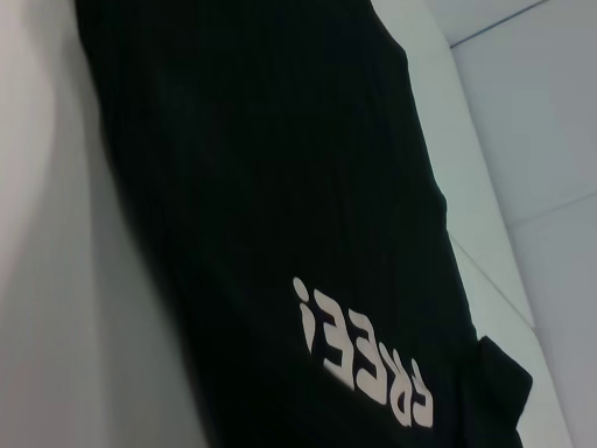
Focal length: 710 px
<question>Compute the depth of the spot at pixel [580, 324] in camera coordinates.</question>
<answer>Around 101.0 centimetres</answer>
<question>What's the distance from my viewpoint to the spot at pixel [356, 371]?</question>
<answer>Around 39.1 centimetres</answer>
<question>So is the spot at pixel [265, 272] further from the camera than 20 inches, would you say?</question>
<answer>No</answer>
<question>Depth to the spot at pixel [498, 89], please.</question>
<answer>Around 123.7 centimetres</answer>
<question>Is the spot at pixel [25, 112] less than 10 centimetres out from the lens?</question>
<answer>No</answer>
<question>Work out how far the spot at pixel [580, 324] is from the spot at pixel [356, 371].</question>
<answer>Around 72.4 centimetres</answer>
